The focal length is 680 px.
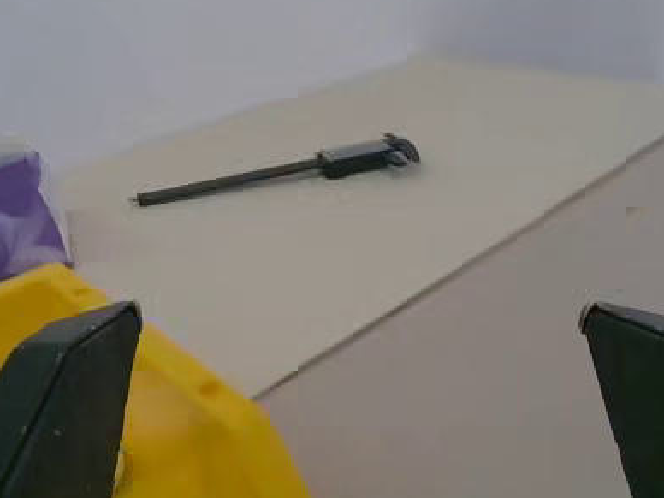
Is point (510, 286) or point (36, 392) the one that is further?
point (510, 286)

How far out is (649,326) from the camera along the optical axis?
8.8cm

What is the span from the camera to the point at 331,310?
36.5cm

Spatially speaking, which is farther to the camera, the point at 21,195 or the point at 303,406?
the point at 21,195

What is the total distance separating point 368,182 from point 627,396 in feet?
1.464

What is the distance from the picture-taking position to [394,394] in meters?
0.298

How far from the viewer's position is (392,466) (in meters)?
0.256

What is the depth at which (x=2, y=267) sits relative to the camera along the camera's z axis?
40.0 centimetres

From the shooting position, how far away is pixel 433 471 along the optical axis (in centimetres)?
25.3

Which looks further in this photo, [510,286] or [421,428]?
[510,286]

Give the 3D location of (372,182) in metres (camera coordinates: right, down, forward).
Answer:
(0.030, -0.051, 0.533)

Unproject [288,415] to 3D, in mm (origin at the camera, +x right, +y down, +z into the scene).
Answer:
(-19, 72, 288)

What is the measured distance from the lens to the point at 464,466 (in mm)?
254

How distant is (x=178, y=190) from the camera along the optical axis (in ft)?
1.706

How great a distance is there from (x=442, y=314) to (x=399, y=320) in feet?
0.075

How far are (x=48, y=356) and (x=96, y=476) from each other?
1.7cm

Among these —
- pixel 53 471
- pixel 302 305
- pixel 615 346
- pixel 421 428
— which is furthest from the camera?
pixel 302 305

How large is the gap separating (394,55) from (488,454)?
71.8cm

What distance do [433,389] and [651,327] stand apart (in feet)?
0.714

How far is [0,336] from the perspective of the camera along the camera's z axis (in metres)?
0.261

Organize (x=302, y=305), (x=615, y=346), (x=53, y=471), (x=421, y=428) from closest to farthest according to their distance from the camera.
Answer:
(x=53, y=471) → (x=615, y=346) → (x=421, y=428) → (x=302, y=305)

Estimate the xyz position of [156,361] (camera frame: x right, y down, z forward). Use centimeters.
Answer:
(-5.4, 3.5, 20.4)

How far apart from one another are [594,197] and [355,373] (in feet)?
0.854
